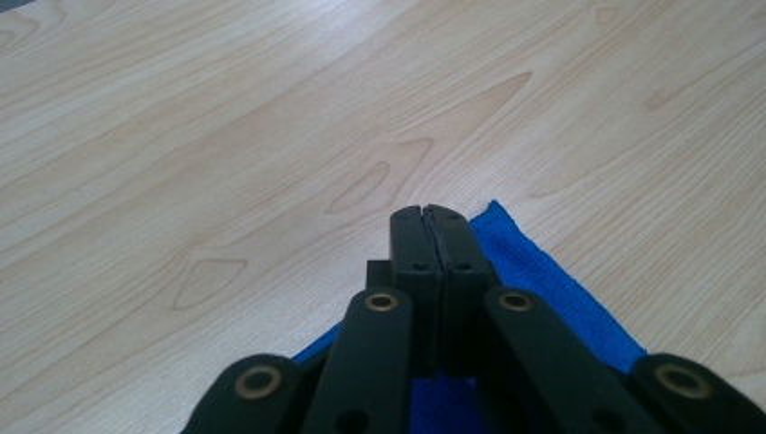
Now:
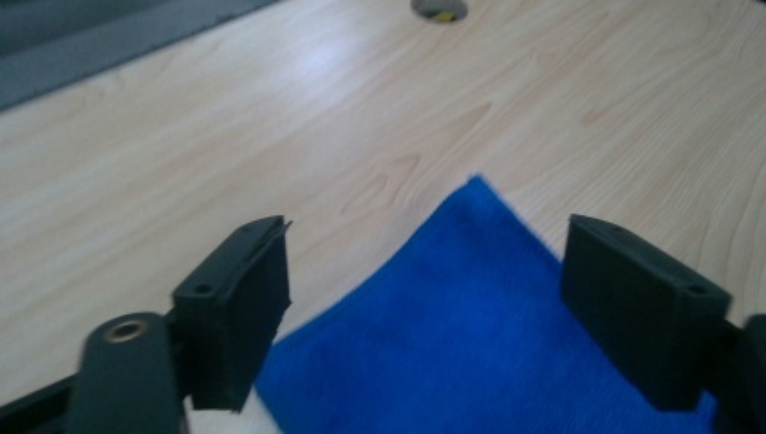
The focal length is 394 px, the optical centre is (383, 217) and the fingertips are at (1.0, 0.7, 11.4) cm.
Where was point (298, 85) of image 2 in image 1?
[288, 32]
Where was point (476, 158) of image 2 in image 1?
[505, 147]
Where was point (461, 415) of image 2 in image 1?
out of view
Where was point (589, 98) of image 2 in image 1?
[659, 73]
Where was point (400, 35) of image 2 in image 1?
out of view
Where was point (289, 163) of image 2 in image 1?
[267, 139]
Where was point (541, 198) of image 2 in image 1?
[583, 207]
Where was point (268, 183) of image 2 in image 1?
[238, 164]
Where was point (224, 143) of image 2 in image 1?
[188, 107]
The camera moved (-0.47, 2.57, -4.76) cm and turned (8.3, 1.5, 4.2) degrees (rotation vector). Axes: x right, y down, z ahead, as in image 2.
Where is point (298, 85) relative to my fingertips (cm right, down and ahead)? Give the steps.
In image 1: (288, 32)
Lens distortion: small
Without the rotation = (288, 32) rotated by (-8.3, -1.5, -4.2) degrees = (272, 104)
Shift in x = 272 - 298 = -26 px
Pixels from centre = 272 - 383 = -111 px
Depth = (focal length * move right - pixels from centre * move ahead) / shift = (394 * (-0.47) - (-111) * (-4.76)) / (-26) = (-185.18 - 528.36) / (-26) = -713.54 / (-26) = 27.4 cm
Right of the camera = (x - centre x) * depth / focal length = (298 - 383) * 27.4 / 394 = -5.9 cm
Down from the camera = (y - centre y) * depth / focal length = (85 - 217) * 27.4 / 394 = -9.2 cm
Offset = (right, down, depth) - fingertips = (-5.9, -9.2, 27.4) - (1.0, 0.7, 11.4) = (-6.9, -9.9, 16.0) cm
Is that point where the fingertips would close? no
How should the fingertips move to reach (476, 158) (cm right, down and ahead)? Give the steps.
In image 1: (505, 147)
Lens distortion: small
Without the rotation = (505, 147) rotated by (-8.3, -1.5, -4.2) degrees = (489, 197)
Shift in y = 197 - 158 = 39 px
Pixels from centre = 197 - 217 = -20 px
Depth = (focal length * move down - pixels from centre * move ahead) / shift = (394 * 2.57 - (-20) * (-4.76)) / 39 = (1012.58 - 95.2) / 39 = 917.38 / 39 = 23.5 cm
Right of the camera = (x - centre x) * depth / focal length = (476 - 383) * 23.5 / 394 = 5.5 cm
Down from the camera = (y - centre y) * depth / focal length = (158 - 217) * 23.5 / 394 = -3.5 cm
Offset = (right, down, depth) - fingertips = (5.5, -3.5, 23.5) - (1.0, 0.7, 11.4) = (4.5, -4.2, 12.1) cm
Is that point where the fingertips would close? no
